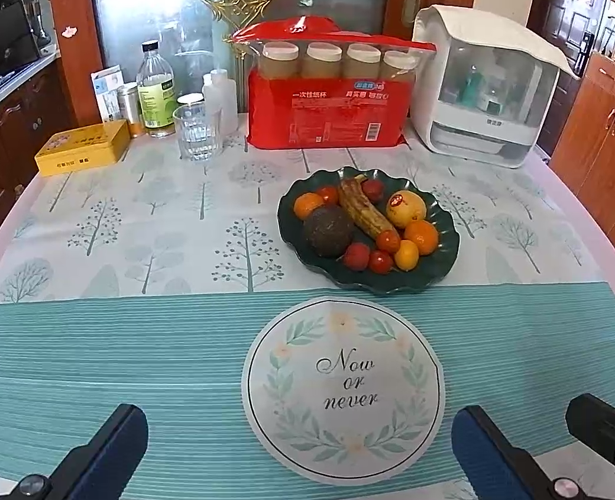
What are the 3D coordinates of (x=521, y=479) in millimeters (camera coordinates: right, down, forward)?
(53, 52, 63)

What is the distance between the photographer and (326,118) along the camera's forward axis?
597 mm

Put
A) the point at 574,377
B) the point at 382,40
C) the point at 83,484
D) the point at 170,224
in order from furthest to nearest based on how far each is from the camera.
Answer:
the point at 382,40 → the point at 170,224 → the point at 574,377 → the point at 83,484

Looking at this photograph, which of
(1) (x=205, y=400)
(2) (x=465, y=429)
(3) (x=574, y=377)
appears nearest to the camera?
(2) (x=465, y=429)

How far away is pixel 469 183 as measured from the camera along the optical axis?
24.21 inches

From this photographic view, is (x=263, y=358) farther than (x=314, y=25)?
No

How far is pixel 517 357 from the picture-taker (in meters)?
0.364

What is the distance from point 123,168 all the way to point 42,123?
1591 mm

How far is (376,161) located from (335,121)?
0.103 m

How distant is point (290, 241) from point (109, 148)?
0.413m

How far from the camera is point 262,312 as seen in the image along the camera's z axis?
1.273 ft

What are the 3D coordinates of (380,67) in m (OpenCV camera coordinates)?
(0.123, -0.312, 0.553)

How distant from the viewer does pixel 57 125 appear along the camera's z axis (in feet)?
5.660

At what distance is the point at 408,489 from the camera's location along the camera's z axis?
26.0cm

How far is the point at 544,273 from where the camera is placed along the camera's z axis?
470mm

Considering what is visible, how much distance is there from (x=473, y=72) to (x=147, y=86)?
0.596m

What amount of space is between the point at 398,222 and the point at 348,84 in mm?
254

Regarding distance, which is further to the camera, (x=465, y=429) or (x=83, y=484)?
(x=465, y=429)

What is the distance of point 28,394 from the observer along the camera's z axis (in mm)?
286

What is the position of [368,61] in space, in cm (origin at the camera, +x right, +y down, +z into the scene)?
(10.0, -31.0, 53.2)

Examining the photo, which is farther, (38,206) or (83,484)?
(38,206)

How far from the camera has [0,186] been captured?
1195 millimetres

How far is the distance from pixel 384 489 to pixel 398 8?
833 mm
